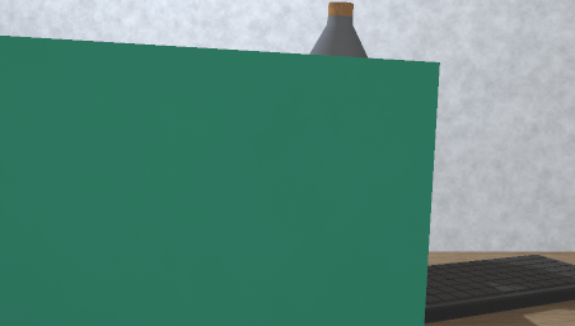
How much is the distance from the keyboard seen at (509,285) to the spot at (445,274)?
[A] 6.8 cm
[B] 3.9 cm

A

Estimate the camera's range to the spot at (178,97).
[A] 37.4 cm
[B] 69.3 cm

A

How far is the spot at (52,120) from where the picture was taken?
[A] 63.2 cm
[B] 21.3 cm
[C] 36.7 cm

C

What's the range from the camera to the keyboard seen at (509,285)?
[A] 68.6 cm
[B] 42.9 cm
[C] 109.5 cm
[D] 175.0 cm

A

Check which of the spot at (436,275) and the spot at (87,246) is farther from the camera.
[A] the spot at (436,275)
[B] the spot at (87,246)

A

whats closer to the camera the spot at (445,274) or the spot at (286,299)
[A] the spot at (445,274)
[B] the spot at (286,299)

B

